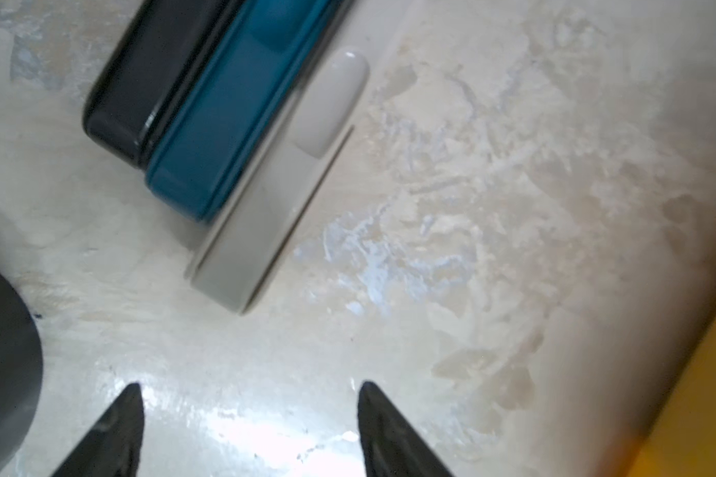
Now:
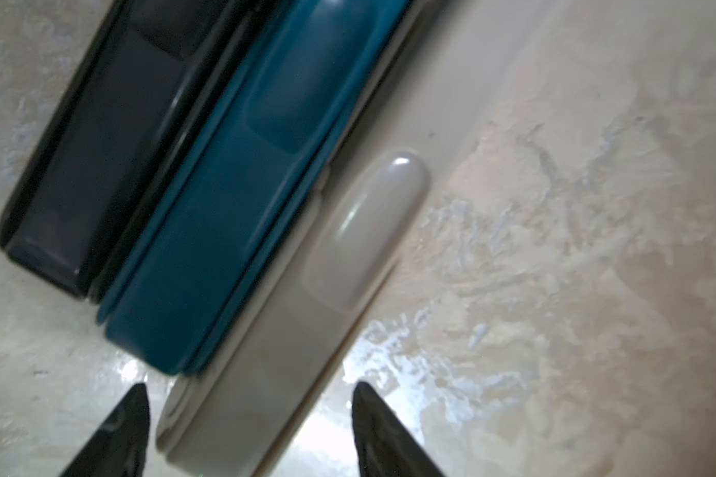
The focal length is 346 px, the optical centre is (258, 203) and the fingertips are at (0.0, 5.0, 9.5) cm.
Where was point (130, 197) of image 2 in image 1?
[171, 88]
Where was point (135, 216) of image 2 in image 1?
[174, 100]
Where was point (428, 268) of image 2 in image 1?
[385, 171]
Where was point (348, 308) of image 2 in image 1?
[319, 157]
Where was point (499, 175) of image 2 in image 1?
[434, 101]
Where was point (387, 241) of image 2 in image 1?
[344, 113]
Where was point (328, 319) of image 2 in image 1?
[306, 167]
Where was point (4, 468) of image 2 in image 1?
[59, 329]
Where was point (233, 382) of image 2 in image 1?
[239, 220]
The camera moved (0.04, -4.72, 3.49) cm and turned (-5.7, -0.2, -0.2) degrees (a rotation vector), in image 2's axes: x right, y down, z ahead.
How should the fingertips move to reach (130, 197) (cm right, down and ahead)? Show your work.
In image 1: (171, 88)
Lens distortion: small
Without the rotation = (171, 88) rotated by (5.7, 0.2, 0.2) degrees = (169, 48)
Shift in y = 48 - 197 = -149 px
Pixels from centre = 48 - 203 = -155 px
Depth = (focal length * move down - pixels from centre * move ahead) / shift = (346 * (-4.72) - (-155) * 3.49) / (-149) = (-1633.12 - (-540.95)) / (-149) = -1092.17 / (-149) = 7.3 cm
Right of the camera = (x - centre x) * depth / focal length = (130 - 258) * 7.3 / 346 = -2.7 cm
Down from the camera = (y - centre y) * depth / focal length = (197 - 203) * 7.3 / 346 = -0.1 cm
Offset = (right, down, depth) - fingertips = (-2.7, -0.1, 7.3) - (0.0, 5.0, 9.5) = (-2.7, -5.1, -2.2) cm
If I closed now, would that point be between the fingertips? no
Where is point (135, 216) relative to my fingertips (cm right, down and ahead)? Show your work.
In image 1: (174, 100)
Lens distortion: small
Without the rotation = (174, 100) rotated by (5.7, 0.2, 0.2) degrees = (173, 61)
Shift in y = 61 - 216 = -155 px
Pixels from centre = 61 - 203 = -142 px
Depth = (focal length * move down - pixels from centre * move ahead) / shift = (346 * (-4.72) - (-142) * 3.49) / (-155) = (-1633.12 - (-495.58)) / (-155) = -1137.54 / (-155) = 7.3 cm
Right of the camera = (x - centre x) * depth / focal length = (135 - 258) * 7.3 / 346 = -2.6 cm
Down from the camera = (y - centre y) * depth / focal length = (216 - 203) * 7.3 / 346 = 0.3 cm
Offset = (right, down, depth) - fingertips = (-2.6, 0.3, 7.3) - (0.0, 5.0, 9.5) = (-2.6, -4.7, -2.2) cm
If I closed now, would that point be between the fingertips? no
